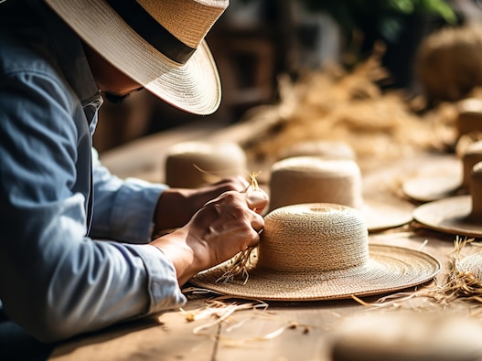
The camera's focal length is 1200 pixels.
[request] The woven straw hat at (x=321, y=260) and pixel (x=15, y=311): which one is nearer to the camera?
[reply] Pixel (x=15, y=311) is closer to the camera.
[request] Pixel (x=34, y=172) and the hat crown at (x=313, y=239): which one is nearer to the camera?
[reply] Pixel (x=34, y=172) is closer to the camera.
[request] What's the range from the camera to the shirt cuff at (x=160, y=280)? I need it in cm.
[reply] I'd estimate 177.4 centimetres.
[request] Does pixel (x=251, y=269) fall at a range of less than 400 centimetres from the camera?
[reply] Yes.
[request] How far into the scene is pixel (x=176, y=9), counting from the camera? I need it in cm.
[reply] Roughly 184.2 centimetres.
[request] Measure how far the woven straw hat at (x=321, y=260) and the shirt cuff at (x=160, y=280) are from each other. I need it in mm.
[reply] The distance is about 311 millimetres.
